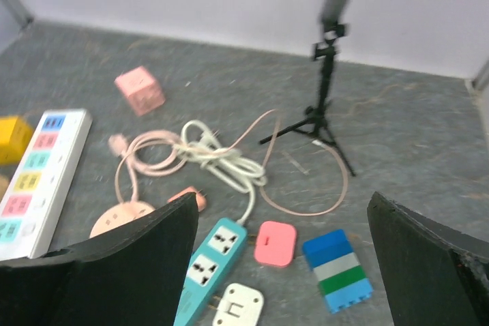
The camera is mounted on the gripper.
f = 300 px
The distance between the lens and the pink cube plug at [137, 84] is 0.56 m.
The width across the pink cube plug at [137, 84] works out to 0.06 m.
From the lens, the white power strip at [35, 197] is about 0.46 m away.
